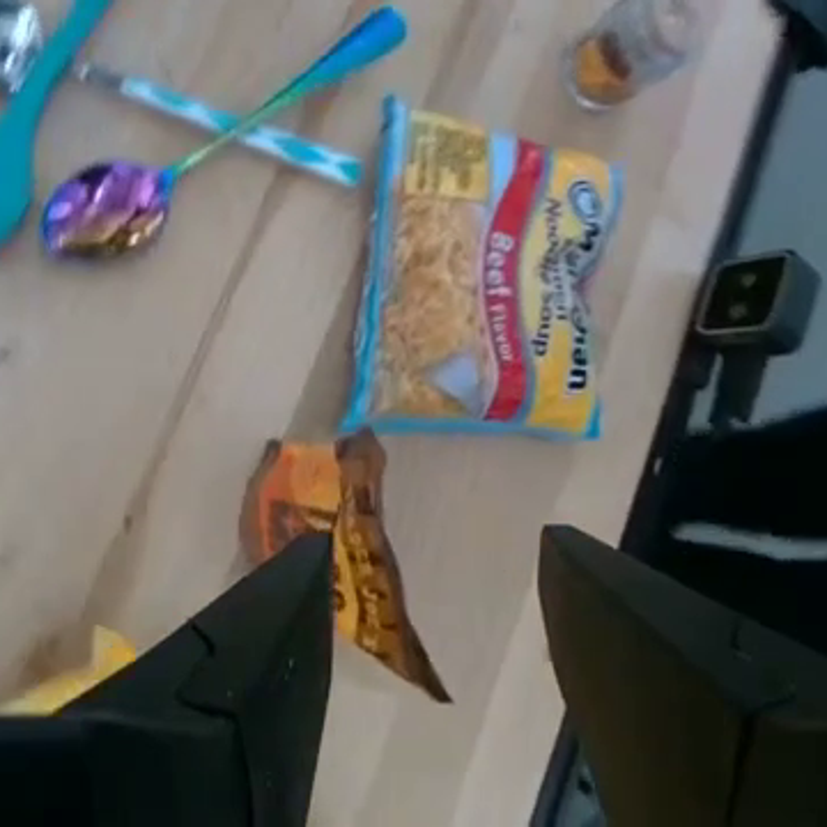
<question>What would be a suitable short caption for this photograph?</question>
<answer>Gripper above food packaging and utensils on a wooden table</answer>
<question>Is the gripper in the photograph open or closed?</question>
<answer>Open</answer>
<question>Which way is the Maruchan ramen packet at pixel 483,274 from the gripper, left or right?</question>
<answer>Right</answer>
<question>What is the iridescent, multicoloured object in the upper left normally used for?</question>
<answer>It is a spoon, normally used for eating, stirring or serving food.</answer>
